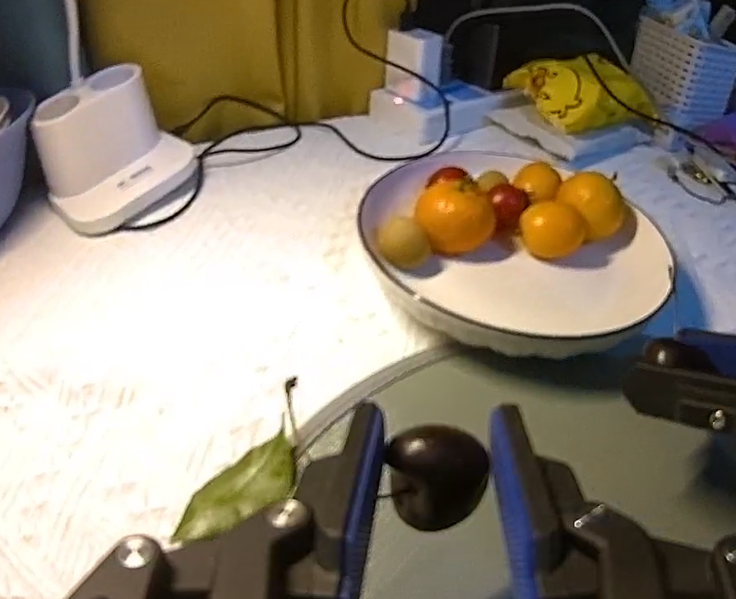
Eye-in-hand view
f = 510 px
(1) If I'm looking through this camera, how far away is the white counter at column 67, row 357, in centimetres? Reply in plain English.
Solution: I'd say 22.0 cm.
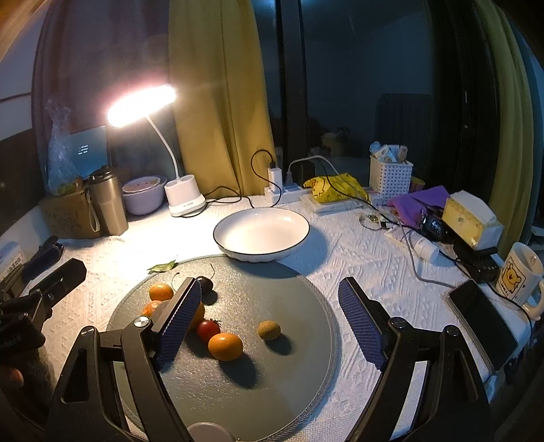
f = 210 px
(2) If I'm looking through this camera, how far away is the empty white bowl at column 261, row 234, in centimetres? Reply in plain English.
Solution: I'd say 41.3 cm.
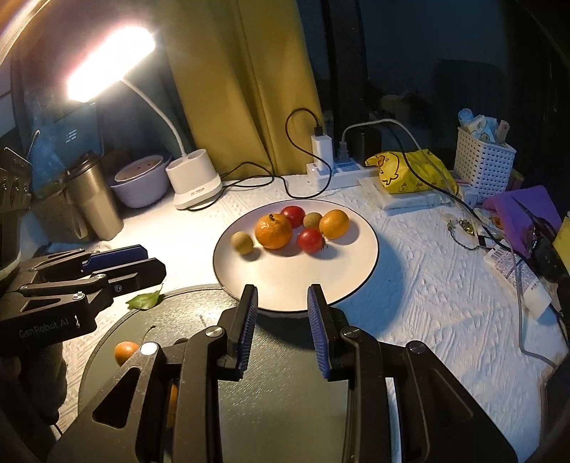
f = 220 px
(3) If I'm looking through this camera, how far away is the mandarin at column 273, row 231, in centimetres? Reply in plain English.
Solution: I'd say 24.4 cm.
